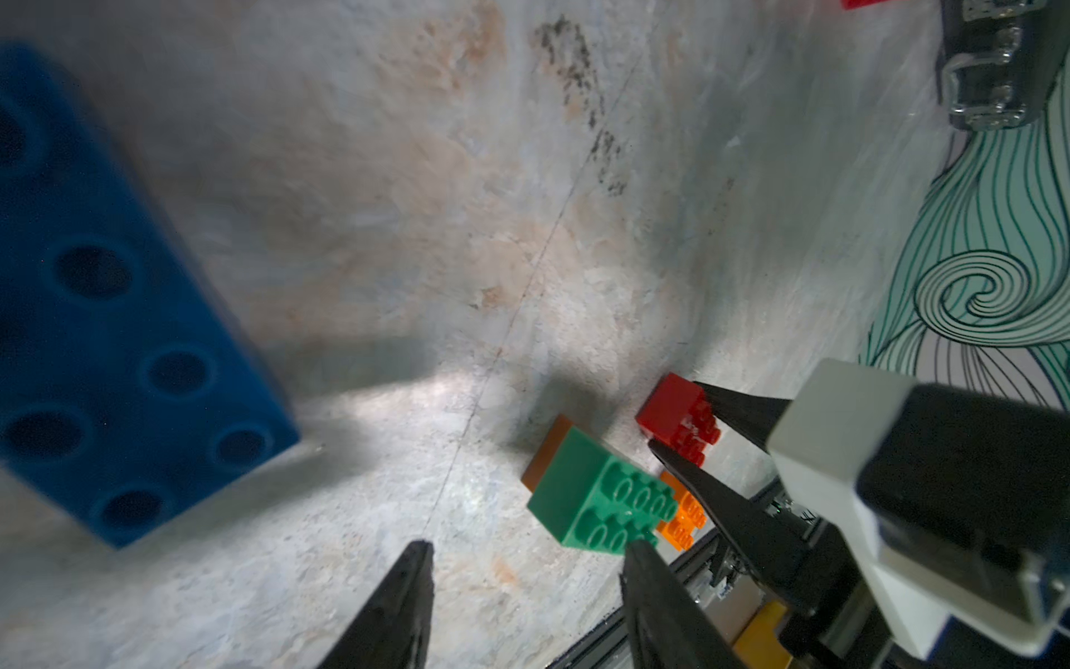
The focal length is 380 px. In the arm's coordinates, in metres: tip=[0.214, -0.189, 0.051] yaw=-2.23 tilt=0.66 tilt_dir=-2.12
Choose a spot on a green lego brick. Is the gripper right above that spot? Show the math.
Green lego brick: at (599, 503)
Going straight down, the gripper lands at: (448, 457)
Gap right in the image ~ 0.038 m
Gap up in the image ~ -0.015 m
Image right, in the arm's axes = (cos(yaw), sin(yaw)) = (cos(-2.23), sin(-2.23)) = (-0.612, -0.790)
Image up, in the arm's axes = (-sin(yaw), cos(yaw)) = (0.790, -0.612)
Move = gap right * image right + gap up * image up = 0.038 * (-0.612, -0.790) + (-0.015) * (0.790, -0.612) = (-0.035, -0.021) m
Target = tip + move = (0.214, -0.189) + (-0.035, -0.021) = (0.179, -0.210) m
Distance to move = sqrt((-0.035)**2 + (-0.021)**2) = 0.041 m
Lined up (within 0.02 m)? 0.041 >= 0.02, so no
